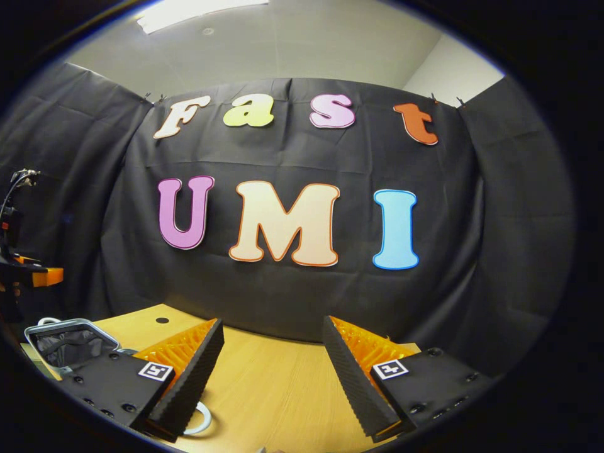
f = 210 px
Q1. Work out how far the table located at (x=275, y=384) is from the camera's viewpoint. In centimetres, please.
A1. 38.5 cm.

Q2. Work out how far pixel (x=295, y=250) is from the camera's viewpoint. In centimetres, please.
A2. 66.8 cm.

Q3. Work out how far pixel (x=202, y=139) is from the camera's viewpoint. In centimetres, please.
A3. 74.2 cm.

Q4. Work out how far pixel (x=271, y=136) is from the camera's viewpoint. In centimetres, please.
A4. 74.7 cm.

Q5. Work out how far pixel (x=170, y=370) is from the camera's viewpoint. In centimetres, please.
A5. 5.7 cm.

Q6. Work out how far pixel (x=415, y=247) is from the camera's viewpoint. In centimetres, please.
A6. 64.9 cm.

